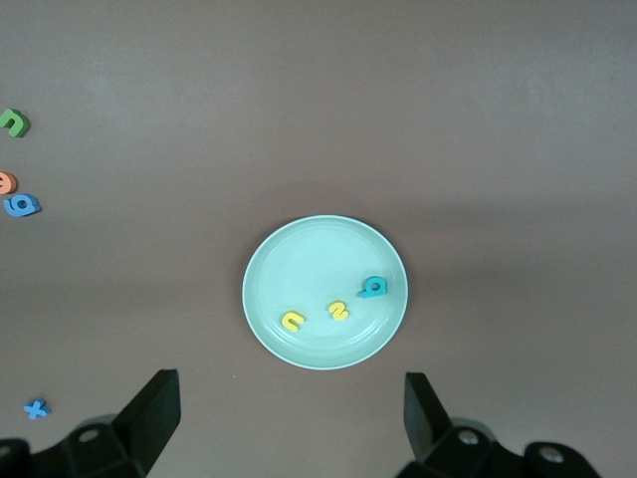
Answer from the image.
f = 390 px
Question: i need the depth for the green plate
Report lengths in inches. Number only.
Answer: 18

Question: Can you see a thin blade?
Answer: nope

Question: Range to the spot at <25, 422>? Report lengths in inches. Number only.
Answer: 21

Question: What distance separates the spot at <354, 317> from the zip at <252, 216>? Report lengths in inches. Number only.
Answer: zip not visible

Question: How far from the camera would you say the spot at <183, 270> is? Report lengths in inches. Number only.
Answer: 19

